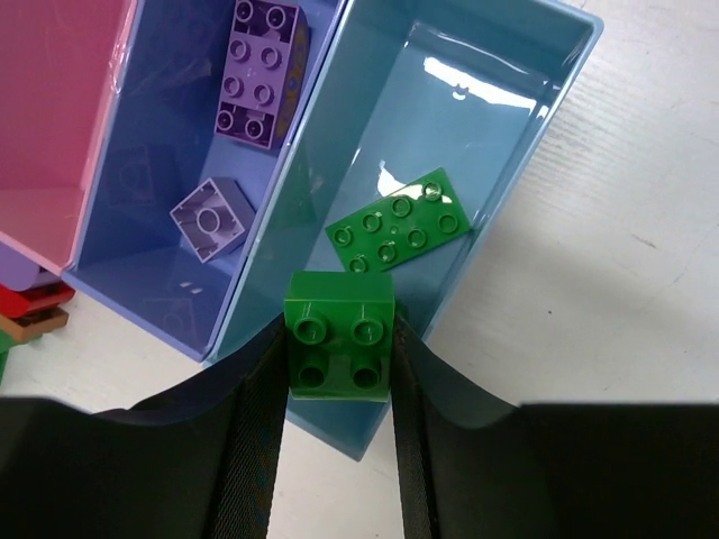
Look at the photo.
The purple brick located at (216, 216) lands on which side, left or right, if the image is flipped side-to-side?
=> right
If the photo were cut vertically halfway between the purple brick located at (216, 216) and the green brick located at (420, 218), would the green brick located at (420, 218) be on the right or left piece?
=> right
